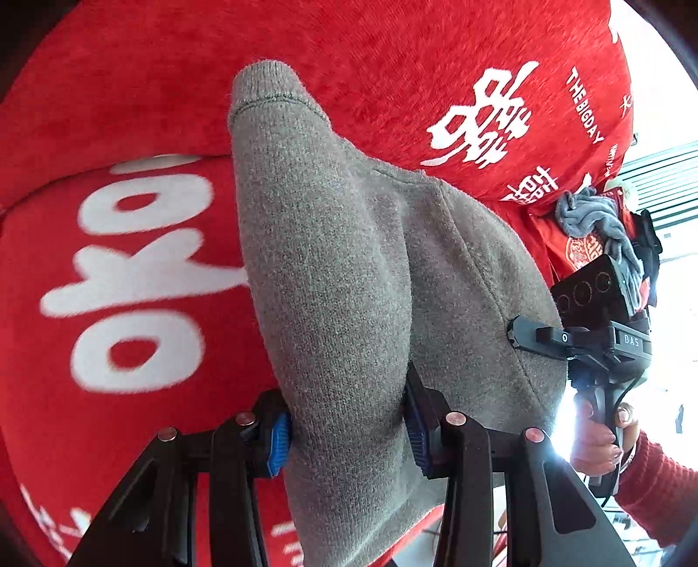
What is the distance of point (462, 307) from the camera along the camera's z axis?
15.2 centimetres

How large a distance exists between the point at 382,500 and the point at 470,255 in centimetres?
15.1

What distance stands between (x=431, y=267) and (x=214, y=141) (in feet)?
0.740

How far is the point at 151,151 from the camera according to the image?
180mm

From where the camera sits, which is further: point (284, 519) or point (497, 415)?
point (284, 519)

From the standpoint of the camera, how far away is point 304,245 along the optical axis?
0.091 m

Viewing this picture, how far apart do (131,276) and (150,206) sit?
0.071 meters

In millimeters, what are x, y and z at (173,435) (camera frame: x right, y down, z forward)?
(-58, 46, 66)

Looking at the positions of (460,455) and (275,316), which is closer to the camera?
(460,455)

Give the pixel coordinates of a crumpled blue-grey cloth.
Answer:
(598, 218)

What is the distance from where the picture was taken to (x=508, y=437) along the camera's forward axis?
71mm

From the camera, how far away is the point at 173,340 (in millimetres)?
172

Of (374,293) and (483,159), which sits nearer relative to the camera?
(374,293)

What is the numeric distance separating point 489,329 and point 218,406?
0.646 ft

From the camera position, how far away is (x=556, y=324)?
16.6 centimetres

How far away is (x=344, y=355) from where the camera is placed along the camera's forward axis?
92mm

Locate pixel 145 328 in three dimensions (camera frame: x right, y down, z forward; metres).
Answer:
(-0.157, 0.025, 0.163)

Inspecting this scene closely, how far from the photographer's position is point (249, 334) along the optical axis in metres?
0.204

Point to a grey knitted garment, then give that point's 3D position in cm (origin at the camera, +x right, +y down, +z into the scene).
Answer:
(349, 284), at (0.0, -0.4, 9.5)
